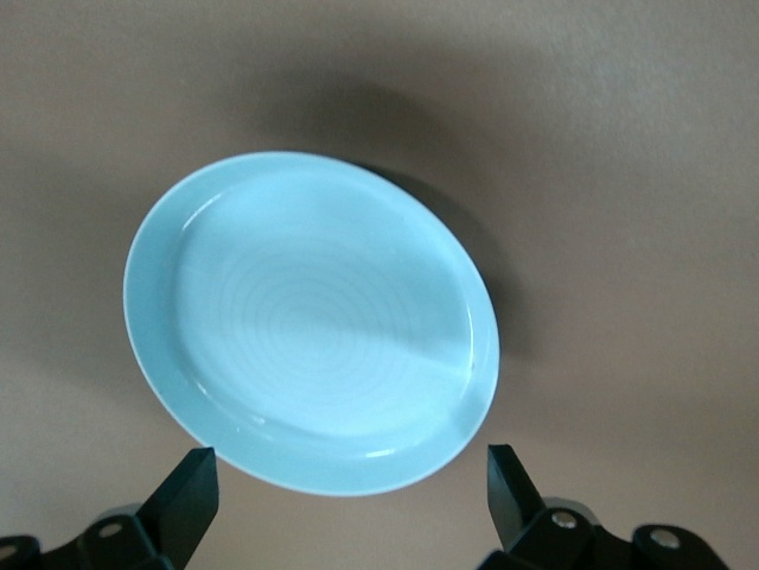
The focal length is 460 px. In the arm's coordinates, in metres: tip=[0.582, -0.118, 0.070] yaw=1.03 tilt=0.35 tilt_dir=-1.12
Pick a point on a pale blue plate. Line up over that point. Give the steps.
Pale blue plate: at (311, 321)
Where the gripper would land: (387, 350)
Gap right in the picture: about -0.039 m
Gap up in the picture: about 0.013 m
Picture right, in the arm's axes = (cos(yaw), sin(yaw)) = (cos(1.03), sin(1.03)) = (0.515, 0.857)
Picture up, in the arm's axes = (-sin(yaw), cos(yaw)) = (-0.857, 0.515)
Move = gap right * picture right + gap up * picture up = -0.039 * (0.515, 0.857) + 0.013 * (-0.857, 0.515) = (-0.031, -0.027) m
Target = tip + move = (0.582, -0.118) + (-0.031, -0.027) = (0.551, -0.145) m
Length of the move = sqrt((-0.031)^2 + (-0.027)^2) = 0.041 m
Already lined up (within 0.02 m)? 0.041 >= 0.02, so no
